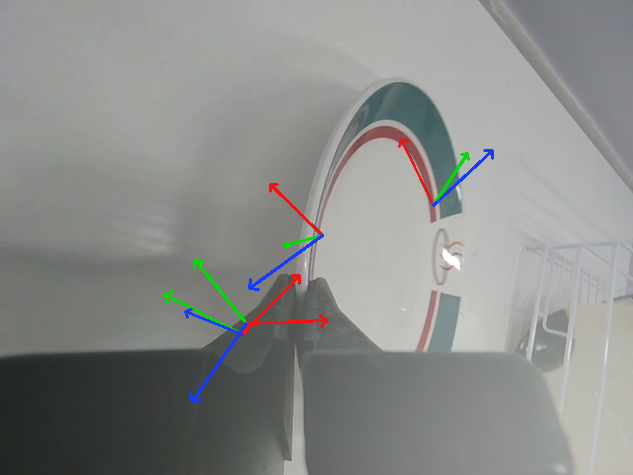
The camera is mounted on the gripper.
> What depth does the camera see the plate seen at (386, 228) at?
It's roughly 23.2 cm from the lens.
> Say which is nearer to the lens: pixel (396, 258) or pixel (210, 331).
The closer one is pixel (210, 331).
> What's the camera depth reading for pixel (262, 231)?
That's 18.8 cm.
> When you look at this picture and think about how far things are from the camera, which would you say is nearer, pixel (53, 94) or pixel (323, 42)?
Pixel (53, 94) is the nearer one.
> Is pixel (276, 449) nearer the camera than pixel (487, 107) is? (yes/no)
Yes.
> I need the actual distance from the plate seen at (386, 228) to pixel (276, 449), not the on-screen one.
Around 15.9 cm, point to point.
